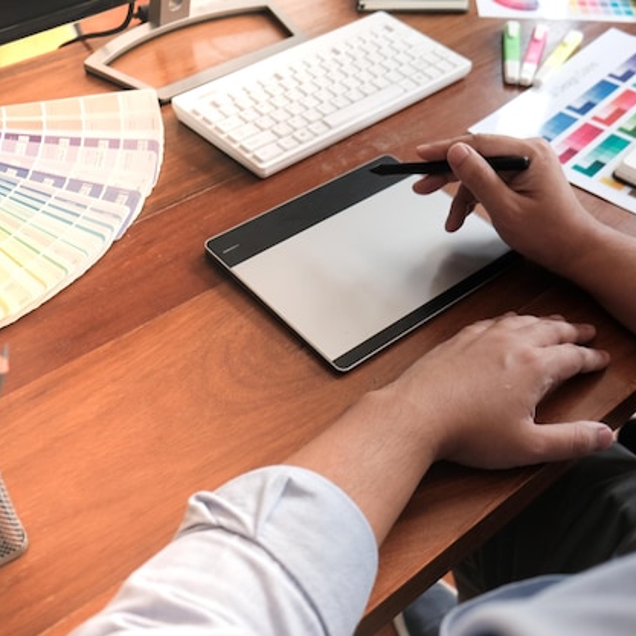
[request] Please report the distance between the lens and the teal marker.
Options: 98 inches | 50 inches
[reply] 50 inches
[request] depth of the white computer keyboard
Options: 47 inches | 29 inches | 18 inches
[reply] 47 inches
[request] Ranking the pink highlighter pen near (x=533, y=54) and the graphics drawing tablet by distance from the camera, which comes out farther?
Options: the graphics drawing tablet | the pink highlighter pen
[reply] the pink highlighter pen
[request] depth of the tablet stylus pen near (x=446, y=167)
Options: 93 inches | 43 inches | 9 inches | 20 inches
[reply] 43 inches
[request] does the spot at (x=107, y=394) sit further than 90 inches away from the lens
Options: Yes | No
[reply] No
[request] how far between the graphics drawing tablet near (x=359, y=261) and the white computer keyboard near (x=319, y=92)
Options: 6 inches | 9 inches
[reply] 9 inches
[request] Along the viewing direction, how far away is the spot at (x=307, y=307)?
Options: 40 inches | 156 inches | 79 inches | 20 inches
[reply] 40 inches
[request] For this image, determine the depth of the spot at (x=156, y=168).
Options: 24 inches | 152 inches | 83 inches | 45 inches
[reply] 45 inches
